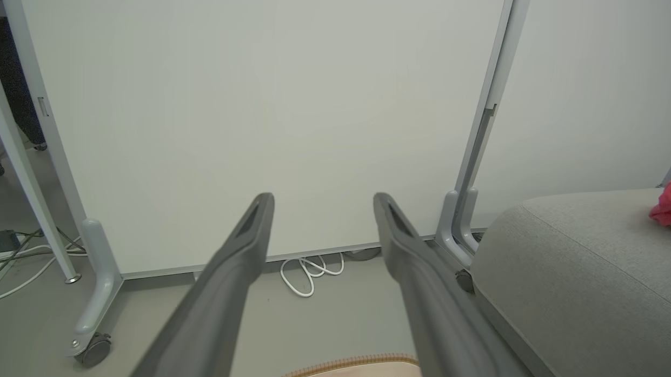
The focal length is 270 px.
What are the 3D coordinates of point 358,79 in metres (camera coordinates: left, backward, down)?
(-0.050, -0.590, -0.247)

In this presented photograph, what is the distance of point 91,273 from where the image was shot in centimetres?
74.3

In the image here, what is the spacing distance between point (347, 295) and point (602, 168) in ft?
3.54

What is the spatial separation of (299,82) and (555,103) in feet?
2.53

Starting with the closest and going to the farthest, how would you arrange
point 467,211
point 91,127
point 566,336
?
point 566,336
point 91,127
point 467,211

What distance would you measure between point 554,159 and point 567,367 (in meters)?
0.70

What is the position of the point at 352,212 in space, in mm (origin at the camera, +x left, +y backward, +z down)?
(-47, -752, 67)

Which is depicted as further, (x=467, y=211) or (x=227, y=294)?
(x=467, y=211)

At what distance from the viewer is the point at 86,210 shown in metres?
0.56

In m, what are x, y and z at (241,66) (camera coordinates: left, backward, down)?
(0.188, -0.517, -0.245)

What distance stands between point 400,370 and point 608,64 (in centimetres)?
104.4

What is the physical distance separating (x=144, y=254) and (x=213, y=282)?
2.418 feet

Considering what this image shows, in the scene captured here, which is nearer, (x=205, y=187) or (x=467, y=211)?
(x=205, y=187)

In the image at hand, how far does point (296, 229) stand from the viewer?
0.73 m

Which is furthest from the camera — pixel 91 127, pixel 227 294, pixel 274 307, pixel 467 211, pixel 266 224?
pixel 467 211

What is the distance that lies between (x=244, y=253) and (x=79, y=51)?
2.027 feet

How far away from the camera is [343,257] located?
0.87m

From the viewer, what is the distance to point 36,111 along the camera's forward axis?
1.484ft

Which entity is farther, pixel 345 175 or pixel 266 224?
pixel 345 175

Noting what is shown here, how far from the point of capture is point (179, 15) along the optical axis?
45.4cm

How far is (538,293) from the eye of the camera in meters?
0.48

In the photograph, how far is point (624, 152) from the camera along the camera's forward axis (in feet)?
3.19

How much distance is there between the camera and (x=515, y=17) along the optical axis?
24.64 inches
